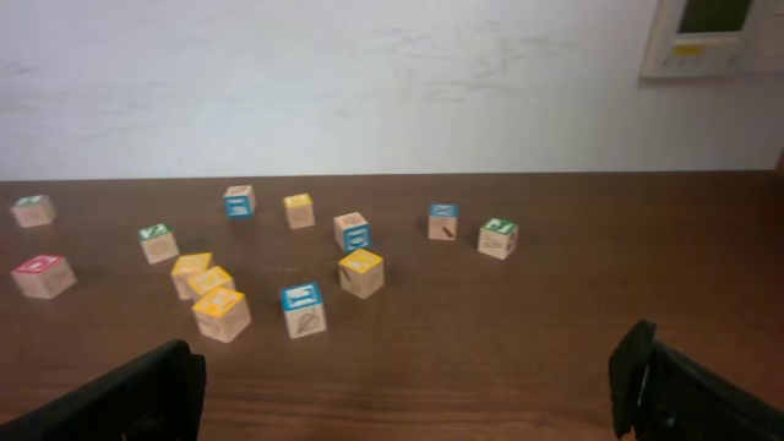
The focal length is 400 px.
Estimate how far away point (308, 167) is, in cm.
63.0
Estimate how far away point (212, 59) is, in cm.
55.2
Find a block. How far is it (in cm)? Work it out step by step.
Location: (44, 276)
Endpoints: (34, 258), (54, 297)
Size in the image = sqrt((54 - 34)^2 + (297 - 258)^2) = 44 px
Real size ≈ 4.5 cm
Depth = focal length * real size / size in the image = 400 * 4.5 / 44 = 40.9 cm
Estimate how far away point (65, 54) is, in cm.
55.4
